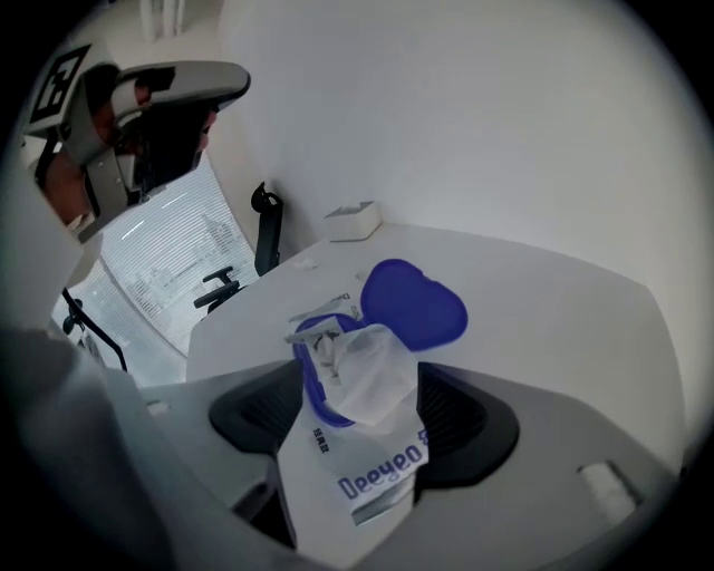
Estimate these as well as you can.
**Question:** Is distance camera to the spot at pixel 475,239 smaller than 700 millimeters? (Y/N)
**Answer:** Y.

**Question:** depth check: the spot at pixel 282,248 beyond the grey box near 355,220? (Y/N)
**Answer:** Y.

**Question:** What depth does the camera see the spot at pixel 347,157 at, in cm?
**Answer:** 41.8

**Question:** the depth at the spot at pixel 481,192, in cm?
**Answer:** 25.4

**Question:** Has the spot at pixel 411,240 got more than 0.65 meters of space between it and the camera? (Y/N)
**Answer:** N.

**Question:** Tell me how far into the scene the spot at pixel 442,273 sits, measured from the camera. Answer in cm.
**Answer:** 25.0

